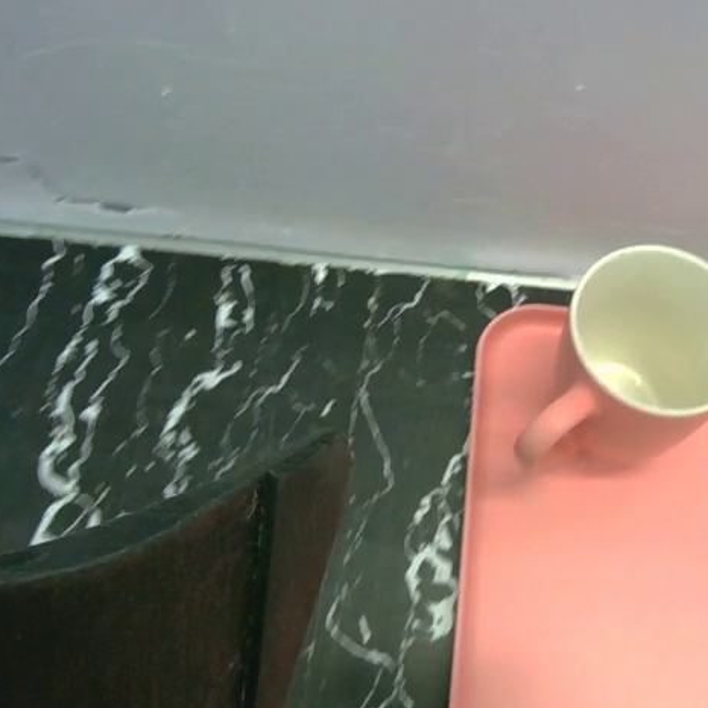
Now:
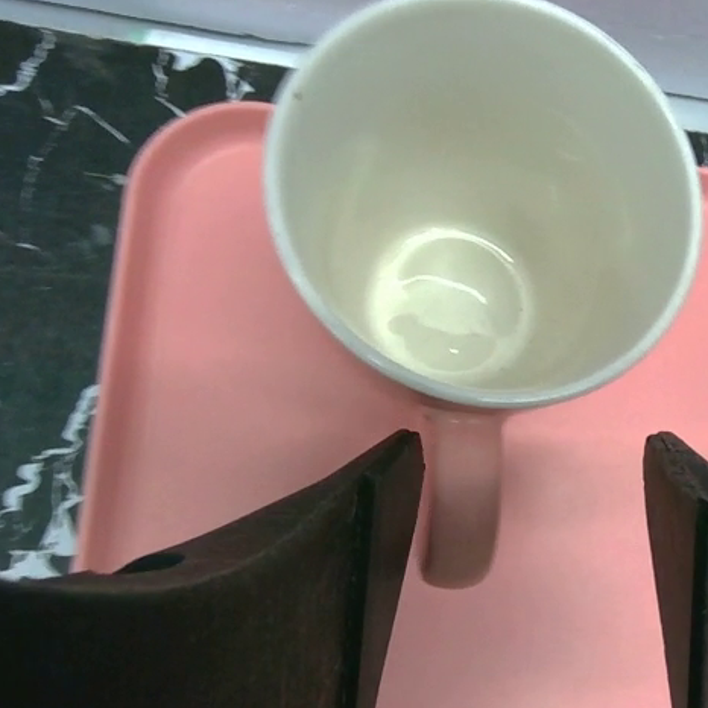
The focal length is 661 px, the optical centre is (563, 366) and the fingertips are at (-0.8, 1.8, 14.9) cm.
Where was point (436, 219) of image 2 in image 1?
[617, 358]
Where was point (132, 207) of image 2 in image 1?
[480, 359]
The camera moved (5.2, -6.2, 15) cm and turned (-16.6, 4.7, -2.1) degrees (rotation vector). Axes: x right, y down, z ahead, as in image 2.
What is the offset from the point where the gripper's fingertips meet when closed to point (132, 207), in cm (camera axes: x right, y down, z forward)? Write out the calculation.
Same point in image 1: (480, 359)
Lens distortion: small
With the camera's turn undone = (480, 359) rotated by (16.6, -4.7, 2.1) degrees = (422, 155)
Disparity in x = 422 - 132 = 290 px
Pixels from centre = 422 - 563 = -141 px
Depth = (focal length · move right - pixels from centre · move ahead) / disparity = (661 · 5.2 - (-141) · 15) / 290 = (3437.2 - (-2115)) / 290 = 5552.2 / 290 = 19.1 cm
Right of the camera ≈ -12.6 cm
Down from the camera ≈ -4.7 cm
From the fingertips = (right, down, depth) - fingertips = (-12.6, -4.7, 19.1) - (-0.8, 1.8, 14.9) = (-11.8, -6.5, 4.2) cm
Is that point where the fingertips would close? no
